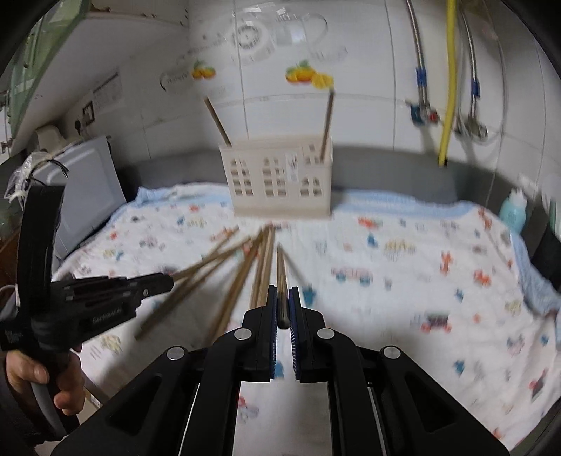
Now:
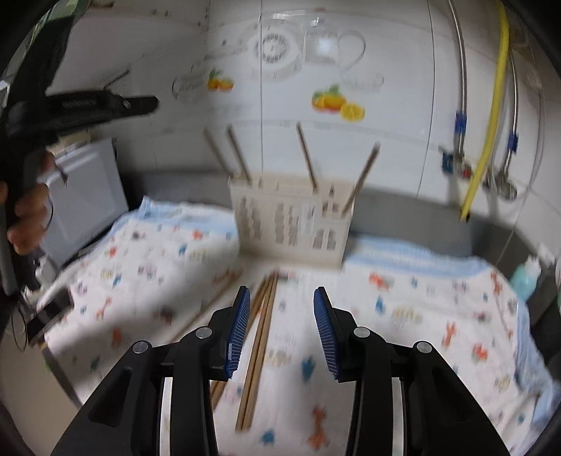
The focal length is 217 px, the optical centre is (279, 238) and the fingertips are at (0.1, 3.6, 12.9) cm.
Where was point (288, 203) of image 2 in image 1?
[273, 157]
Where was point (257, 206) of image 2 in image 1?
[245, 165]
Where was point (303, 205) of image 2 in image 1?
[286, 156]
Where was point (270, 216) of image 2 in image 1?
[258, 172]
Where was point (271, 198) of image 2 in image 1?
[257, 154]
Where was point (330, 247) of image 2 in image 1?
[317, 193]
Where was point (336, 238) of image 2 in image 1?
[321, 183]
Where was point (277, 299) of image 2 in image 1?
[273, 244]
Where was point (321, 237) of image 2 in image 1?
[307, 184]
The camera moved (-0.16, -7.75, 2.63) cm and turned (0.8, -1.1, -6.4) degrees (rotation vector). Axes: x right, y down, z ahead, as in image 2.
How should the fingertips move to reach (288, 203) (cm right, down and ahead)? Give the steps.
Match in image 1: (273, 157)
Lens distortion: too large to triangulate
Estimated depth ≈ 30.5 cm
Right of the camera = (x − centre x) × depth / focal length = (288 − 279) × 30.5 / 217 = 1.3 cm
Down from the camera = (y − centre y) × depth / focal length = (203 − 238) × 30.5 / 217 = -4.9 cm
From the fingertips = (right, down, depth) − fingertips = (1.3, -4.9, 30.5) − (0.1, 3.6, 12.9) = (1.2, -8.5, 17.6) cm
Between the fingers? no
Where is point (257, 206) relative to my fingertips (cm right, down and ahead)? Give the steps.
Match in image 1: (245, 165)
Lens distortion: too large to triangulate
Estimated depth ≈ 32.5 cm
Right of the camera = (x − centre x) × depth / focal length = (257 − 279) × 32.5 / 217 = -3.3 cm
Down from the camera = (y − centre y) × depth / focal length = (206 − 238) × 32.5 / 217 = -4.8 cm
From the fingertips = (right, down, depth) − fingertips = (-3.3, -4.8, 32.5) − (0.1, 3.6, 12.9) = (-3.4, -8.4, 19.6) cm
Between the fingers? no
